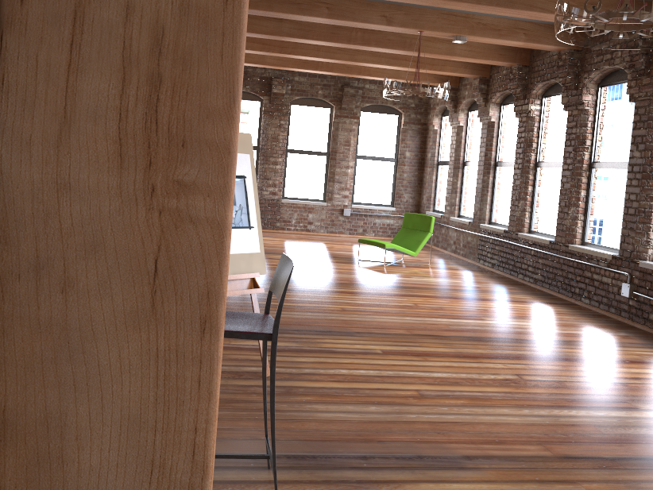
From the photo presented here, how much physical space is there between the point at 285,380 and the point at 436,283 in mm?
5058

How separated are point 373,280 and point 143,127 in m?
8.28

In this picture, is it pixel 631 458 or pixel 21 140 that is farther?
pixel 631 458

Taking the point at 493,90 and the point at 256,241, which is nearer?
the point at 256,241

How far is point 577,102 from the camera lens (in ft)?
28.7

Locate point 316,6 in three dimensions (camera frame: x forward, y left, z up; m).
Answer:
(8.05, 0.12, 2.77)

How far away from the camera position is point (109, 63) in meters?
0.84

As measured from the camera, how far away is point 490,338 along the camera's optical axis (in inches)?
246

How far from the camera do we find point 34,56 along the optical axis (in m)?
0.83

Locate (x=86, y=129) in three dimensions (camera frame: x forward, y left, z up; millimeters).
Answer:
(848, 289, 140)

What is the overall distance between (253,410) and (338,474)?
877 millimetres

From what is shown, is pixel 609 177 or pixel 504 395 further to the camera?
pixel 609 177

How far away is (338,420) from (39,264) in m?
3.22

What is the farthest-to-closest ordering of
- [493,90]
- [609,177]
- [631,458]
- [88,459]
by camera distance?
[493,90], [609,177], [631,458], [88,459]

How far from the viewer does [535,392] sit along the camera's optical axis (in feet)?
15.5

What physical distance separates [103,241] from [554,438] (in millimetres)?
3549

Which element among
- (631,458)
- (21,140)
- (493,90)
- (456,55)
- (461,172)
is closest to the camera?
(21,140)

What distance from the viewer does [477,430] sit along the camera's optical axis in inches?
155

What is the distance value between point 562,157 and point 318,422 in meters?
6.84

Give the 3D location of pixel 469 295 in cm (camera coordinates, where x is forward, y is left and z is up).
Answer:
(855, -173, -60)

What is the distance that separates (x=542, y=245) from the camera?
950cm

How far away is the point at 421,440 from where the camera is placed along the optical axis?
3715 mm

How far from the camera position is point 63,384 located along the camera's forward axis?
0.88 meters
